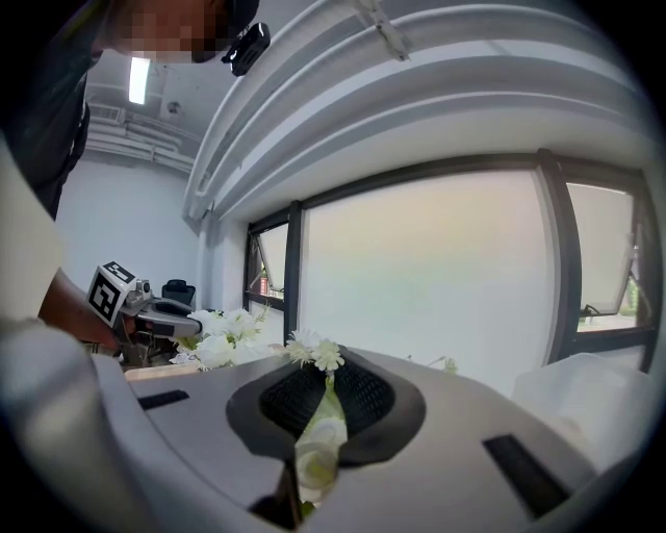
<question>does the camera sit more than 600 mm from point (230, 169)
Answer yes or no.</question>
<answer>yes</answer>
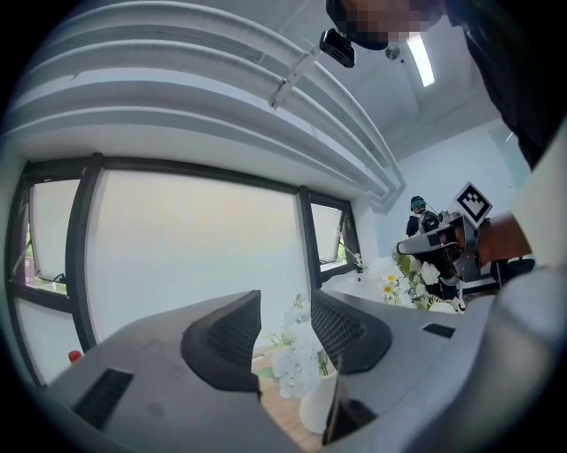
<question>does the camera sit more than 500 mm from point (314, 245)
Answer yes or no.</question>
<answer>yes</answer>
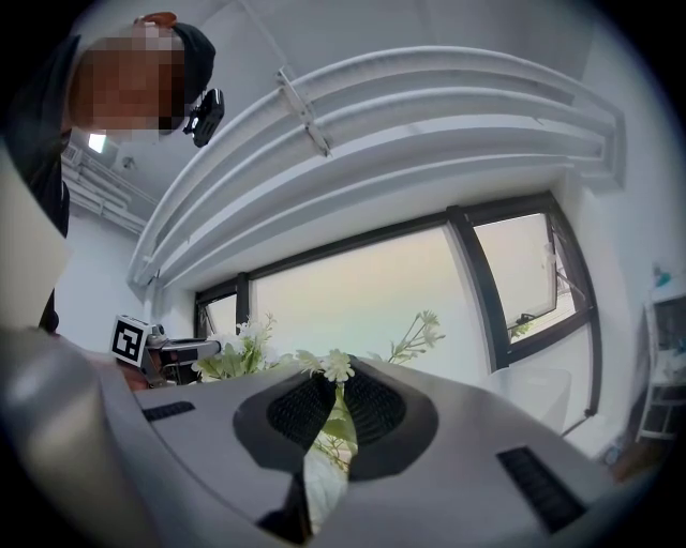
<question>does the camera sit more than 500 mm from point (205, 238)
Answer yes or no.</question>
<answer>yes</answer>
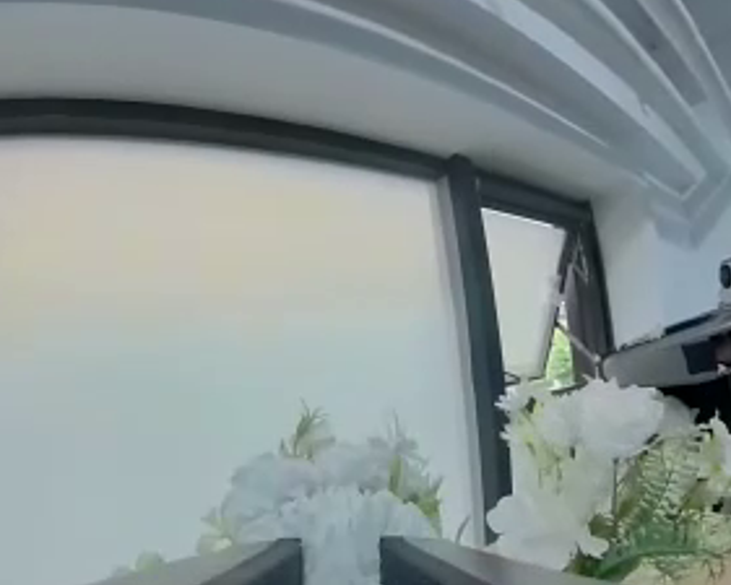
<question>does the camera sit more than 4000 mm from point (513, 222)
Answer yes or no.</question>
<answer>no</answer>
